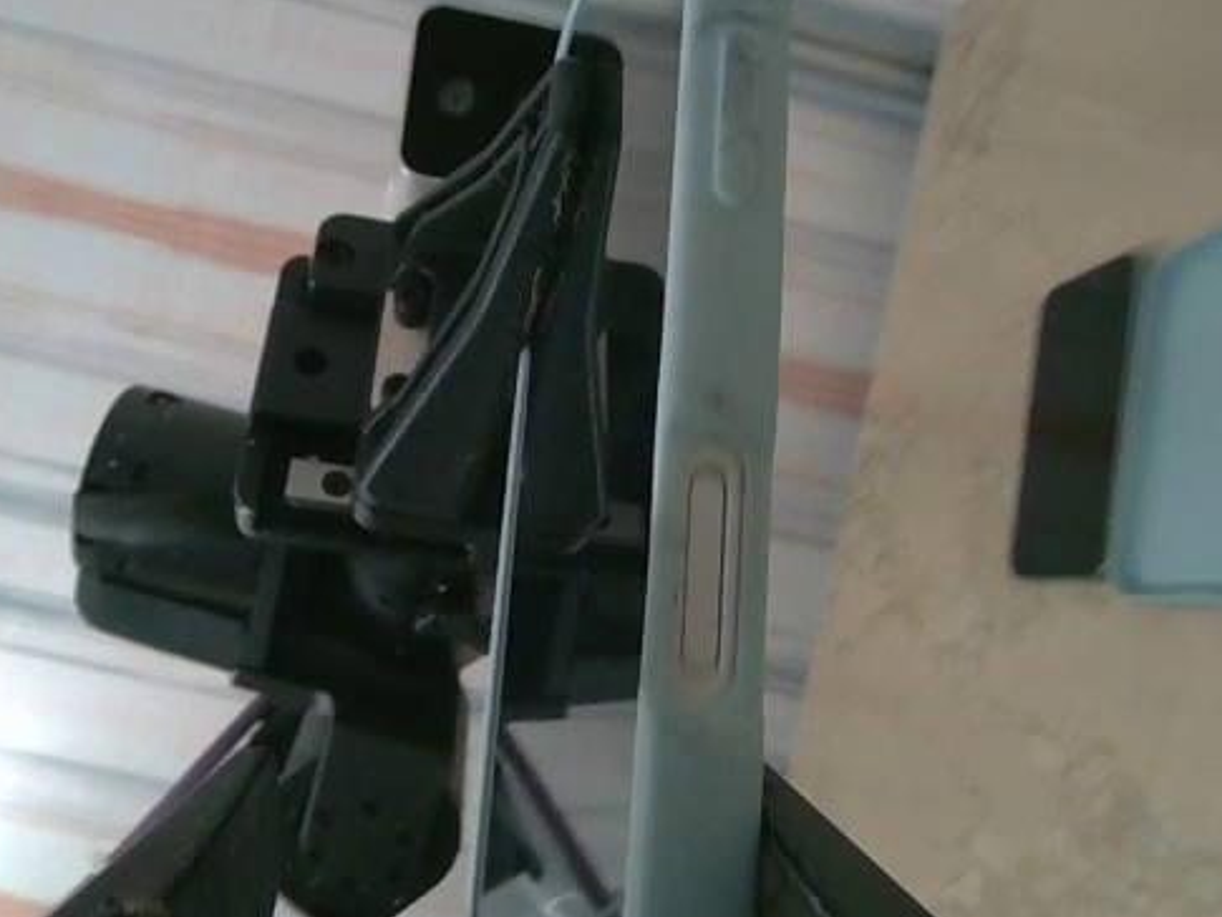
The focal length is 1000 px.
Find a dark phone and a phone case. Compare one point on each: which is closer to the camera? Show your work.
Dark phone: at (1069, 449), depth ≈ 45.0 cm
Phone case: at (1205, 492), depth ≈ 37.1 cm
Depths: 37.1 < 45.0
Closer: phone case
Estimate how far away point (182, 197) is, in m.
0.74
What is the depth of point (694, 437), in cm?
8.5
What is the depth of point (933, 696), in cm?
52.9
